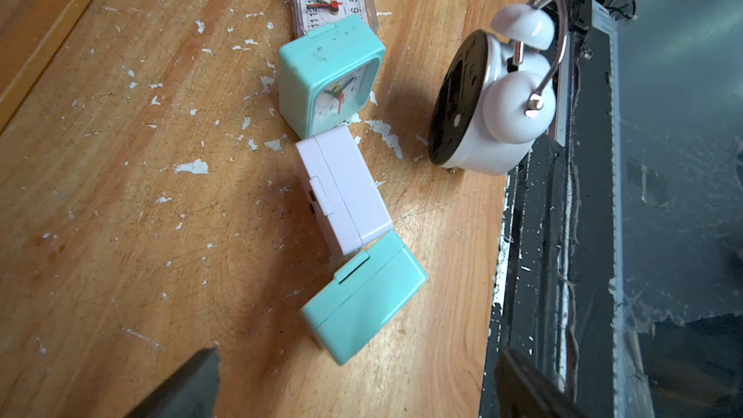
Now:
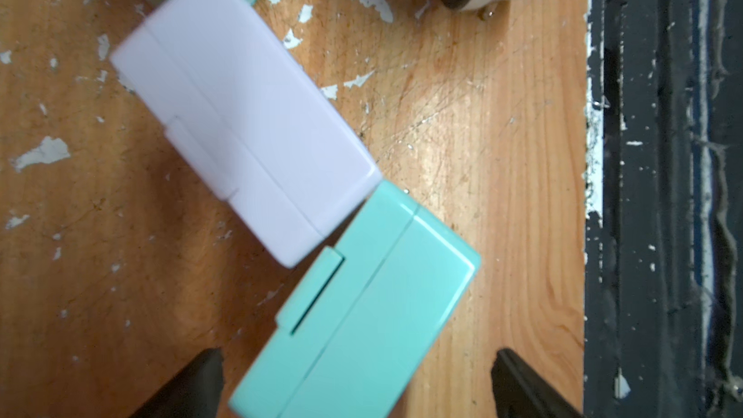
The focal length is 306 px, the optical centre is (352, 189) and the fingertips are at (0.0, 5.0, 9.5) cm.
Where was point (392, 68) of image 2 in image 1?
[396, 183]
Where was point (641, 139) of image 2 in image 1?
[530, 267]
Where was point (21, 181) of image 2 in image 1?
[175, 178]
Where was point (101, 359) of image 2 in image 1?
[180, 301]
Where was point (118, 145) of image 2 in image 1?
[236, 176]
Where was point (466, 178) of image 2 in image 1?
[425, 257]
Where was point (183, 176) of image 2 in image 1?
[266, 205]
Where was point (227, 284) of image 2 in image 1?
[271, 277]
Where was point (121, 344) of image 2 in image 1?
[196, 294]
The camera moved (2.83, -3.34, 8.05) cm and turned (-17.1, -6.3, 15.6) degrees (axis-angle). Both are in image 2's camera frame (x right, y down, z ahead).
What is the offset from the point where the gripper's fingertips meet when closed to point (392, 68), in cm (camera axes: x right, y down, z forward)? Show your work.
Same point in image 1: (396, 183)
Lens distortion: small
Corrected for the turn = (396, 183) rotated by (17.1, 6.3, -15.6) degrees = (418, 70)
Disparity in x = 418 - 392 = 26 px
Pixels from centre = 418 - 352 = 66 px
Depth = (focal length · move right - pixels from centre · move ahead) / disparity = (306 · 2.83 - 66 · 8.05) / 26 = (865.98 - 531.3) / 26 = 334.68 / 26 = 12.9 cm
Right of the camera ≈ 1.7 cm
Down from the camera ≈ -4.7 cm
From the fingertips = (right, down, depth) - fingertips = (1.7, -4.7, 12.9) - (0.0, 5.0, 9.5) = (1.7, -9.7, 3.4) cm
Between the fingers? no
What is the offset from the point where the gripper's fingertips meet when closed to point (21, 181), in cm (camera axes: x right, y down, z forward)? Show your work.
Same point in image 1: (175, 178)
Lens distortion: small
Corrected for the turn = (175, 178) rotated by (17.1, 6.3, -15.6) degrees = (204, 131)
Disparity in x = 204 - 21 = 183 px
Pixels from centre = 204 - 352 = -148 px
Depth = (focal length · move right - pixels from centre · move ahead) / disparity = (306 · 2.83 - (-148) · 8.05) / 183 = (865.98 - (-1191.4)) / 183 = 2057.38 / 183 = 11.2 cm
Right of the camera = (x - centre x) · depth / focal length = (21 - 352) · 11.2 / 306 = -12.1 cm
Down from the camera = (y - centre y) · depth / focal length = (181 - 189) · 11.2 / 306 = -0.3 cm
From the fingertips = (right, down, depth) - fingertips = (-12.1, -0.3, 11.2) - (0.0, 5.0, 9.5) = (-12.1, -5.3, 1.7) cm
Between the fingers? no
